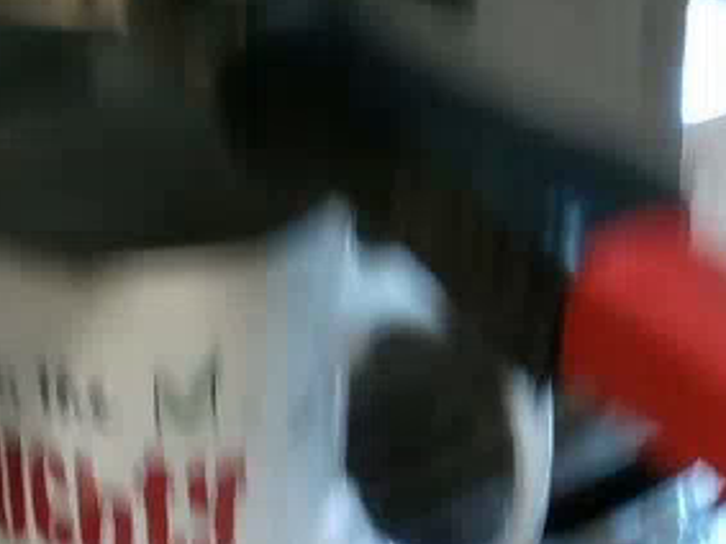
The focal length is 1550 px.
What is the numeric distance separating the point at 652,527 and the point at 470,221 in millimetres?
191

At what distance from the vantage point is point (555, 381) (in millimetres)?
186

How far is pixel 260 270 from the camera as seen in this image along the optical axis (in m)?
0.263

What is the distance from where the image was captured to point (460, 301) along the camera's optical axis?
0.640 feet

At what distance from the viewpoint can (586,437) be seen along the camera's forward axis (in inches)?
15.35

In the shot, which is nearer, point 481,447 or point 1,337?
point 1,337

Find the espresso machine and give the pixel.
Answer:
[570,11]

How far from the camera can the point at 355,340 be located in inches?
11.71

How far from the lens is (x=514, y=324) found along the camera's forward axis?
187 millimetres

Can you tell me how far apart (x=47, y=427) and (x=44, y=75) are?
7.3cm

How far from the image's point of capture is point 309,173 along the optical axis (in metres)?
0.216

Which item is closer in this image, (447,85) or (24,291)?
(447,85)

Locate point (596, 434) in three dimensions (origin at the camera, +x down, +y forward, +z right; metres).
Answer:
(0.041, 0.391, 0.059)

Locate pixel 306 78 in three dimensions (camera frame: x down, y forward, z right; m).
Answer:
(-0.026, 0.215, -0.008)

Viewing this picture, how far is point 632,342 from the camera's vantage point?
17.1 centimetres

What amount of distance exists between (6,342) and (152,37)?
6.3cm

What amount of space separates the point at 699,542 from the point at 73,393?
0.525ft

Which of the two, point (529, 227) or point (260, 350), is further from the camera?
point (260, 350)
